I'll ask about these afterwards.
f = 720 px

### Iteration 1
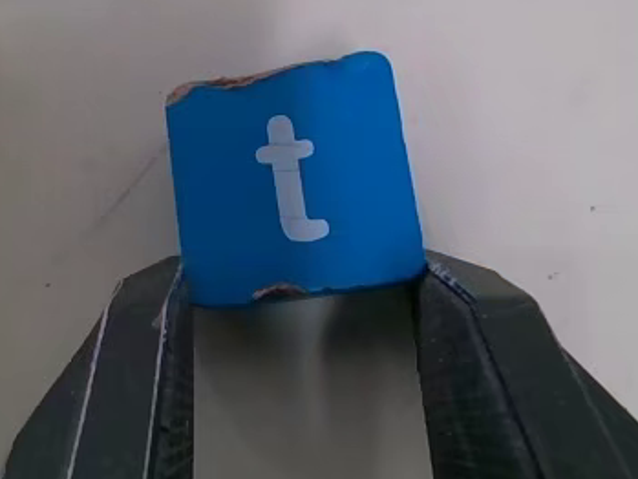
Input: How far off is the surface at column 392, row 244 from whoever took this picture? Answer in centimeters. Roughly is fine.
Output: The surface at column 392, row 244 has a depth from the camera of 9 centimeters.

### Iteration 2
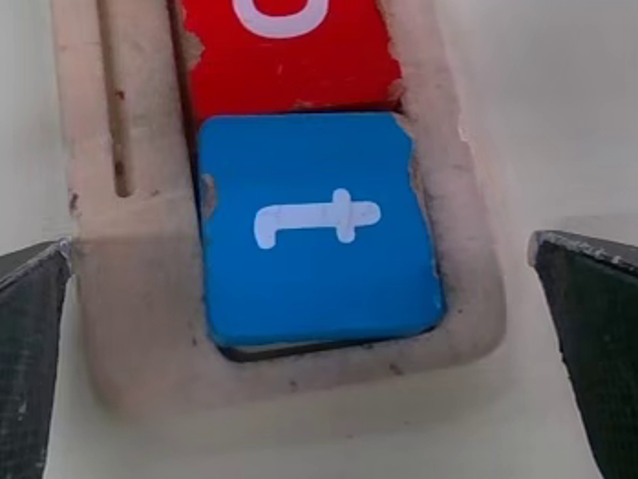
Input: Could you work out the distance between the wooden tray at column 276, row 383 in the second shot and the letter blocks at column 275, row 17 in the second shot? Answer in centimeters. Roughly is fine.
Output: The segment joining the wooden tray at column 276, row 383 in the second shot and the letter blocks at column 275, row 17 in the second shot has a length of 5 centimeters.
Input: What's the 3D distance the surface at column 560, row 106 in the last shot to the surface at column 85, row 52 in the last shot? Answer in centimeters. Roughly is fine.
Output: The straight-line distance between the surface at column 560, row 106 in the last shot and the surface at column 85, row 52 in the last shot is 7 centimeters.
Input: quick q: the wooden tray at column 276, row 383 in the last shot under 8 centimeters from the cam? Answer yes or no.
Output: No.
